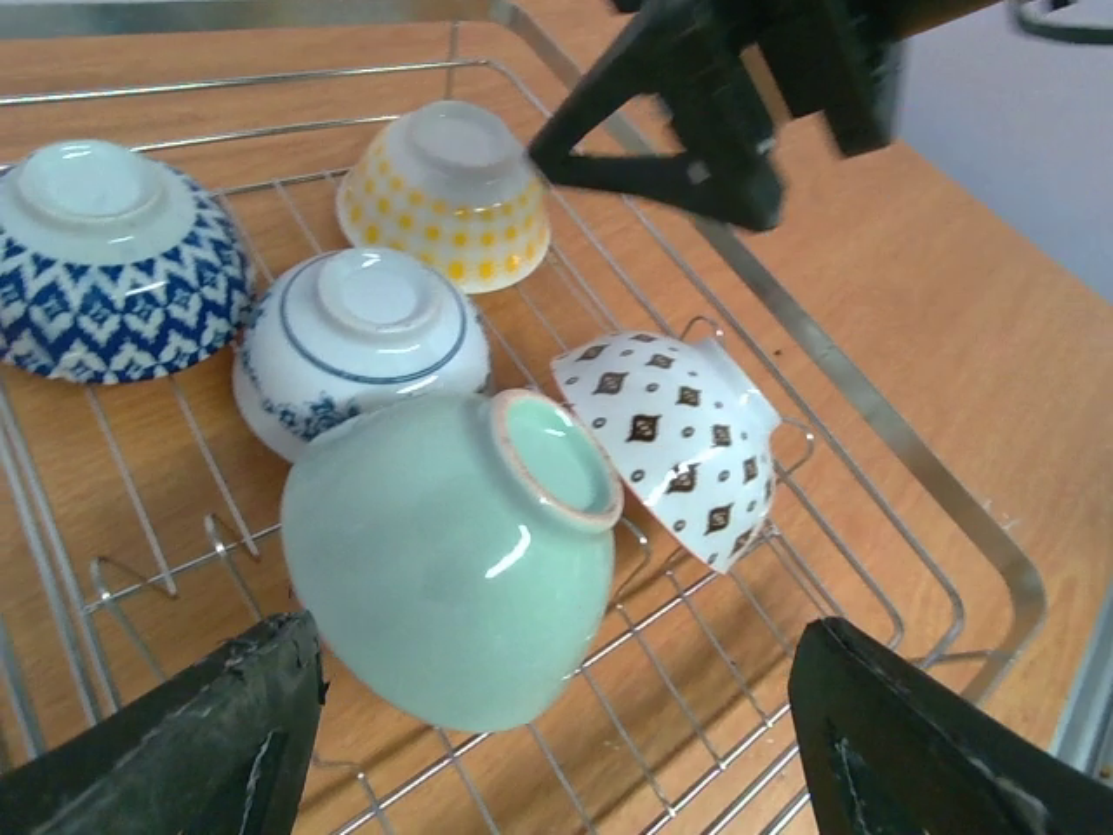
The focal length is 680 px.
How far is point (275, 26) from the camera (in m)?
0.324
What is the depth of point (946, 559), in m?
0.399
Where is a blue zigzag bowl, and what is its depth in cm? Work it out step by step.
Pixel: (113, 261)
Edge pixels: (127, 148), (127, 381)
Size in pixels = 381 - 148 = 233 px
Real size ≈ 9.7 cm
Depth = focal length * real size / size in pixels = 680 * 9.7 / 233 = 28.3 cm
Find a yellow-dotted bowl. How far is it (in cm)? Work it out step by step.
Pixel: (447, 200)
Edge pixels: (365, 153), (550, 233)
Size in pixels = sqrt((550 - 365)^2 + (233 - 153)^2) = 202 px
Real size ≈ 10.8 cm
Depth = focal length * real size / size in pixels = 680 * 10.8 / 202 = 36.4 cm
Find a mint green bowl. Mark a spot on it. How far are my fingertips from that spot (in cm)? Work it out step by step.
Where the fingertips would meet: at (555, 653), depth ≈ 9.5 cm
Mint green bowl: at (435, 574), depth ≈ 18.6 cm
Forward = object depth - fingertip depth = 18.6 - 9.5 = 9.1 cm
Right of the fingertips ≈ -3.2 cm
Down from the fingertips ≈ 1.0 cm
Distance = sqrt(forward^2 + right^2 + down^2) = sqrt(9.1^2 + (-3.2)^2 + 1.0^2) = 9.7 cm
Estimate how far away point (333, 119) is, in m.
0.455
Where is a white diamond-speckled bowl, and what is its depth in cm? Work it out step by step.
Pixel: (679, 444)
Edge pixels: (618, 334), (761, 530)
Size in pixels = sqrt((761 - 618)^2 + (530 - 334)^2) = 243 px
Real size ≈ 9.5 cm
Depth = focal length * real size / size in pixels = 680 * 9.5 / 243 = 26.6 cm
